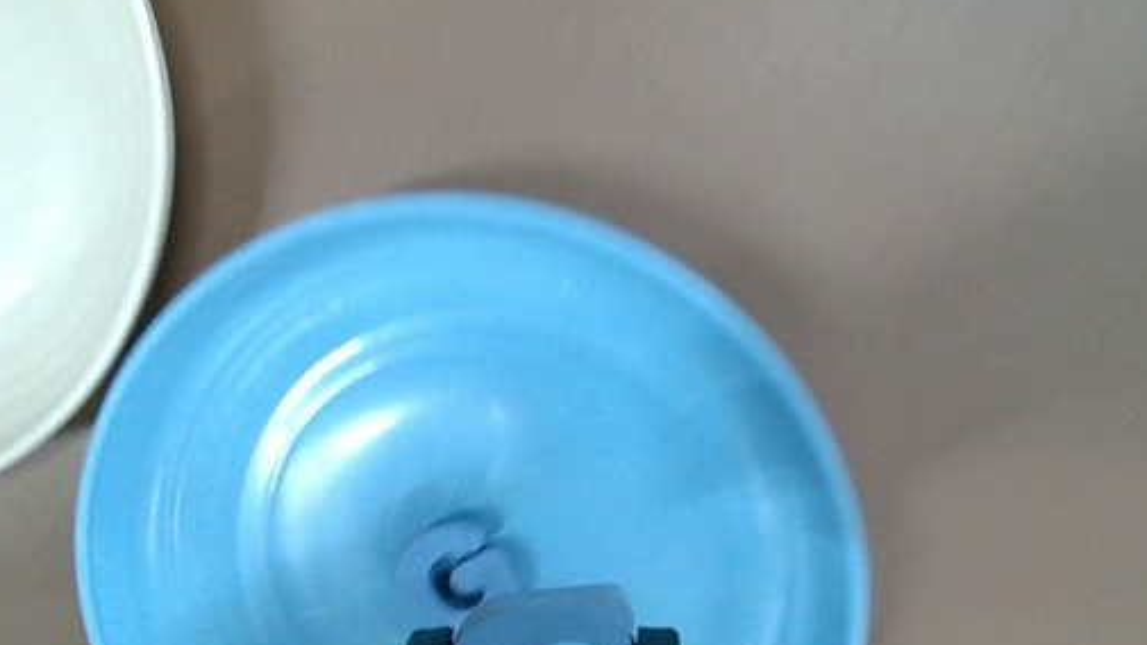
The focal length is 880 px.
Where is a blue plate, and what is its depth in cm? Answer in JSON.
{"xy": [400, 364], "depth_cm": 22.9}
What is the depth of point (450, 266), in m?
0.216
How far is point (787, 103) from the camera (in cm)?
21.3
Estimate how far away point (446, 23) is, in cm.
21.6
